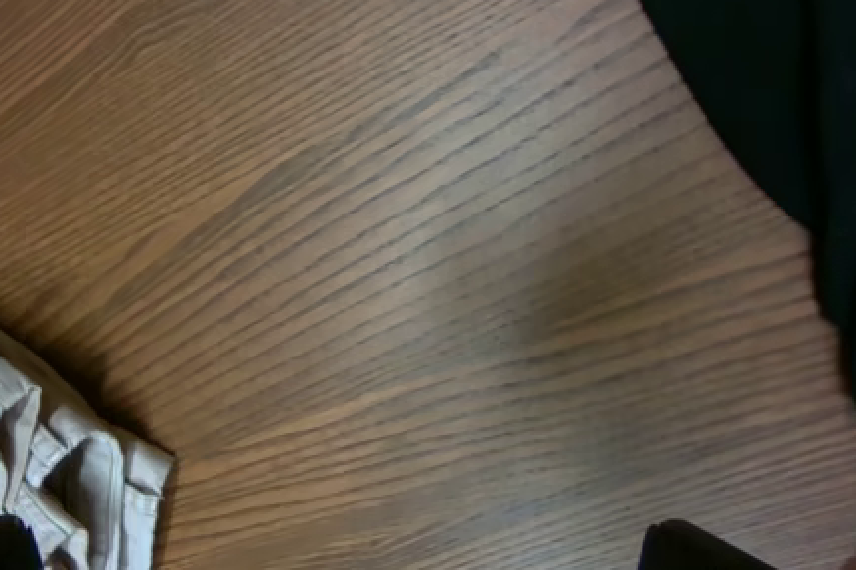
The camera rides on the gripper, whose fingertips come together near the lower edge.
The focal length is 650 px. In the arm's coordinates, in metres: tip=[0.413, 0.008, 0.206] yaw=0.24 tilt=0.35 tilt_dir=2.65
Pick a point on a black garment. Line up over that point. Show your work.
Black garment: pixel (823, 48)
Going straight down, the gripper lands at: (462, 306)
Gap right in the image ~ 0.123 m
Gap up in the image ~ 0.103 m
Image right, in the arm's axes = (cos(yaw), sin(yaw)) = (cos(0.24), sin(0.24)) = (0.971, 0.238)
Image up, in the arm's axes = (-sin(yaw), cos(yaw)) = (-0.238, 0.971)
Move = gap right * image right + gap up * image up = 0.123 * (0.971, 0.238) + 0.103 * (-0.238, 0.971) = (0.095, 0.129) m
New position = tip + move = (0.413, 0.008) + (0.095, 0.129) = (0.508, 0.137) m
Length of the move = sqrt(0.095**2 + 0.129**2) = 0.160 m
Lined up before the move (within 0.02 m)? 0.160 >= 0.02, so no
